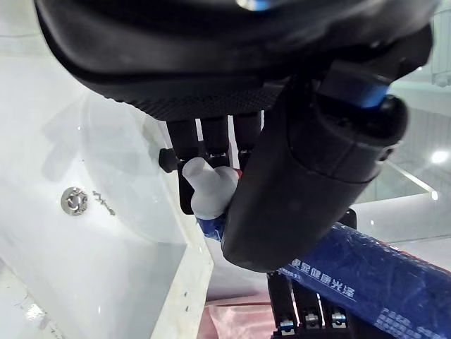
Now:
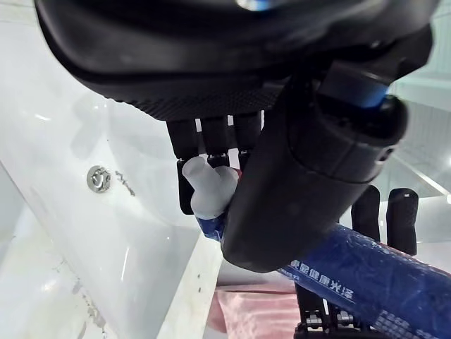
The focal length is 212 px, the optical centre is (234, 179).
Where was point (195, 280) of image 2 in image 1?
[181, 298]
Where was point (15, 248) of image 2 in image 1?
out of view
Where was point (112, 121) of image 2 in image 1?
[86, 140]
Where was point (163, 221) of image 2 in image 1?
[147, 239]
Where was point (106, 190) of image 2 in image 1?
[82, 212]
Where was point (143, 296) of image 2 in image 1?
[124, 322]
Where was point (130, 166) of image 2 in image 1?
[108, 184]
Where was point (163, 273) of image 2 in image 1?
[145, 295]
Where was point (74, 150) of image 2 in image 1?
[45, 172]
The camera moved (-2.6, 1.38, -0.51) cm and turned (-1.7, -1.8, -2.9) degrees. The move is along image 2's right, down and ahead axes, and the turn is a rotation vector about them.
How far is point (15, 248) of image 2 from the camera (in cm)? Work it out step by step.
In image 1: out of view, so can't triangulate
Depth ~ 18.3 cm
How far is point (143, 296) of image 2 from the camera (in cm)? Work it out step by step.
In image 1: (124, 322)
Lens distortion: small
With the camera's turn undone = (124, 322) rotated by (1.7, 1.8, 2.9) degrees = (128, 306)
Disparity in x = 128 - 143 = -15 px
Pixels from centre = 128 - 234 = -106 px
Depth = (focal length * move right - pixels from centre * move ahead) / disparity = (212 * (-2.6) - (-106) * (-0.51)) / (-15) = (-551.2 - 54.06) / (-15) = -605.26 / (-15) = 40.4 cm
